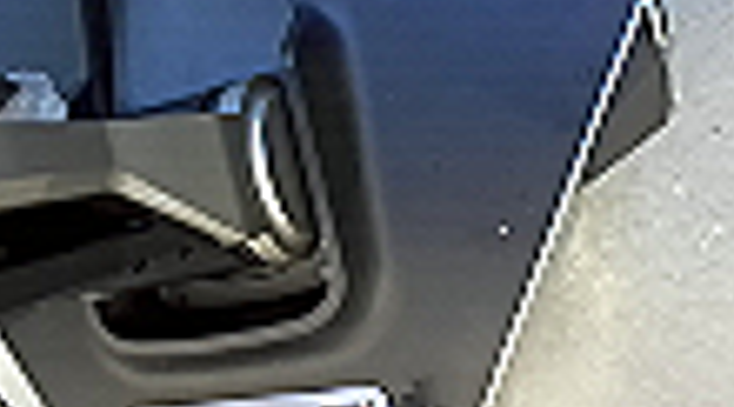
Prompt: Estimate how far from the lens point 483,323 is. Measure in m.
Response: The camera is 0.385 meters from point 483,323.

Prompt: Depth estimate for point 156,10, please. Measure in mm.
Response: About 491 millimeters.

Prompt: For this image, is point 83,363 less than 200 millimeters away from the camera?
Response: Nope.

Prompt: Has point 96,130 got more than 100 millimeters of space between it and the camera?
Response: Yep.

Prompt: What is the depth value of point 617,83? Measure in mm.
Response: Around 376 millimeters.

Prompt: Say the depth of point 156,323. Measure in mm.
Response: Roughly 470 millimeters from the viewpoint.

